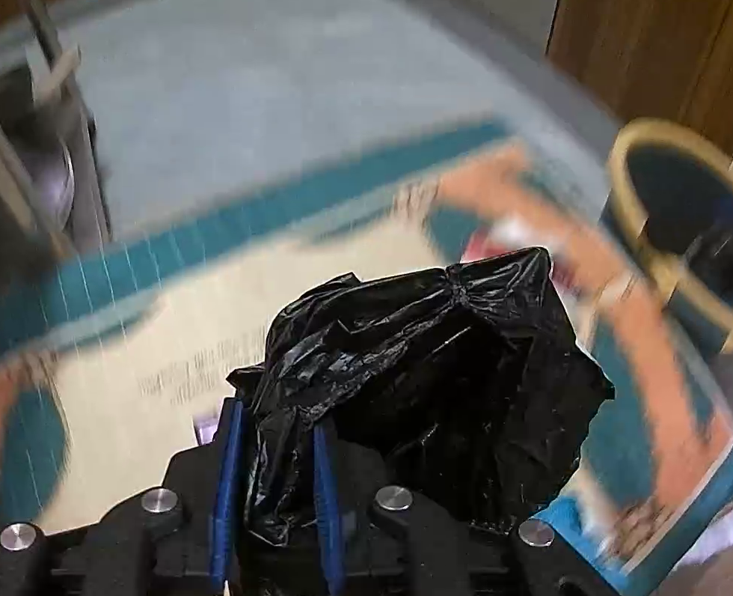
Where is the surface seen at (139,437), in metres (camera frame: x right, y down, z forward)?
(-0.138, 0.088, 0.252)

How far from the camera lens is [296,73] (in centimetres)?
85.6

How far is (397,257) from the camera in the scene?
0.336 meters

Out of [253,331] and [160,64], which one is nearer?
[253,331]

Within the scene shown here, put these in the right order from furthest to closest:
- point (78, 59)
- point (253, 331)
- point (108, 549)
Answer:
point (78, 59), point (253, 331), point (108, 549)

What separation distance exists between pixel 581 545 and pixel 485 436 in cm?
18.9

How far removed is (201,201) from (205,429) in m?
0.483

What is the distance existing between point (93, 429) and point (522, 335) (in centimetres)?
26.2

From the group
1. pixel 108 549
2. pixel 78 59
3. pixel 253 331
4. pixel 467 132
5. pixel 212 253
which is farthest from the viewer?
pixel 78 59

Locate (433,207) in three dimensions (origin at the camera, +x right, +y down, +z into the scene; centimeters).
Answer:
(5.5, -7.2, 36.2)

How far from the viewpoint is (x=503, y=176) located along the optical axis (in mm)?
382

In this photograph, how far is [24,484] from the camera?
22.1cm

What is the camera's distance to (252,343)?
0.293m

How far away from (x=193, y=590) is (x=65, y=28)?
5.288 feet

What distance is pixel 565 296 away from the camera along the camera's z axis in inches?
12.85

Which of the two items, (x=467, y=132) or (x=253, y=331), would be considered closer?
(x=253, y=331)

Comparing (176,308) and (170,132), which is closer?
(176,308)

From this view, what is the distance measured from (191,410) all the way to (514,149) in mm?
350

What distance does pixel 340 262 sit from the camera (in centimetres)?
33.1

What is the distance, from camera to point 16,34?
0.987m

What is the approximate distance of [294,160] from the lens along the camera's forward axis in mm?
712

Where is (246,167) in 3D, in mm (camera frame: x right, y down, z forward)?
(-187, -211, 699)

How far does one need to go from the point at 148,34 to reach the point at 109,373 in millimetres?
1103
